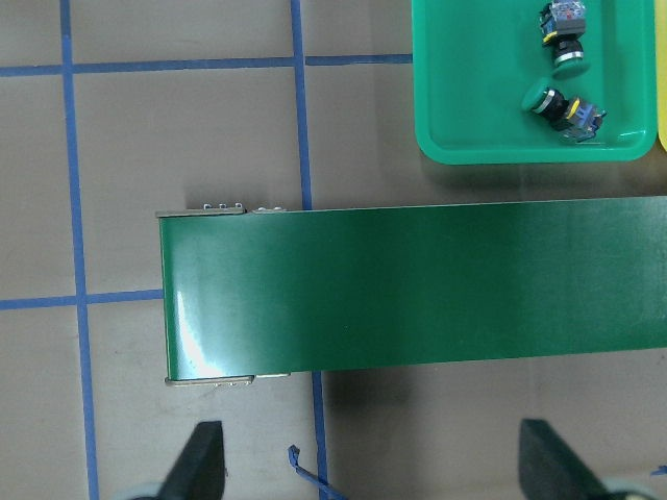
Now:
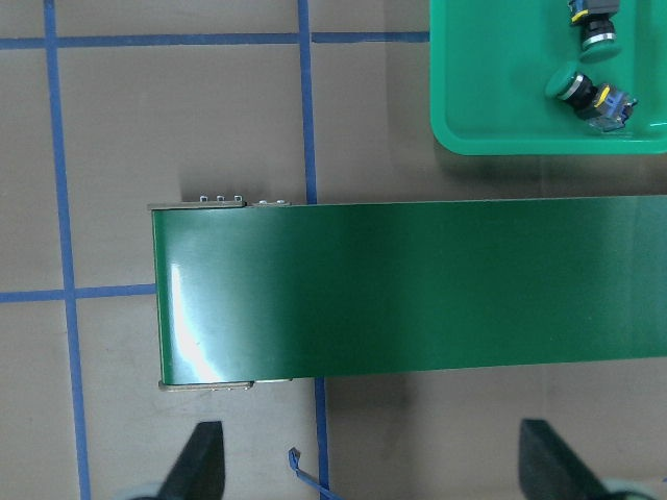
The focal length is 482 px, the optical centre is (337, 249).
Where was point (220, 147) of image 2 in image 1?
[222, 161]
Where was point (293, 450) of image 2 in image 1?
[292, 447]
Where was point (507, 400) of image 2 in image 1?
[496, 397]
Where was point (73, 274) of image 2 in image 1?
[85, 281]
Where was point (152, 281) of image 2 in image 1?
[159, 286]
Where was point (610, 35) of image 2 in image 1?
[578, 54]
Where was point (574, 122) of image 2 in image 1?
[550, 133]
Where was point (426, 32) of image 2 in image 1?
[410, 54]
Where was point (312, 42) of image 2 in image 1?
[305, 65]
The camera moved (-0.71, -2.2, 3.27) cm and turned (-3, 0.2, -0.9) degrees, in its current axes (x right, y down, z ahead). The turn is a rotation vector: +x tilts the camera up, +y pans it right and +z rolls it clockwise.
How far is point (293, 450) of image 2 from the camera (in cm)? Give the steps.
Same point in image 1: (292, 447)
Lens distortion: small
With the camera's turn undone = (292, 447) rotated by (3, -0.2, 0.9) degrees = (288, 417)
Shift in y = 417 - 450 = -33 px
Pixels from centre = 417 - 249 = 168 px
Depth = (focal length × move down - pixels from centre × move ahead) / shift = (482 × (-2.2) - 168 × 3.27) / (-33) = (-1060.4 - 549.36) / (-33) = -1609.76 / (-33) = 48.8 cm
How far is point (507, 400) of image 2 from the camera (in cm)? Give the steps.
Same point in image 1: (496, 397)
Lens distortion: small
With the camera's turn undone = (496, 397) rotated by (3, -0.2, 0.9) degrees = (490, 372)
Shift in y = 372 - 400 = -28 px
Pixels from centre = 372 - 249 = 123 px
Depth = (focal length × move down - pixels from centre × move ahead) / shift = (482 × (-2.2) - 123 × 3.27) / (-28) = (-1060.4 - 402.21) / (-28) = -1462.61 / (-28) = 52.2 cm
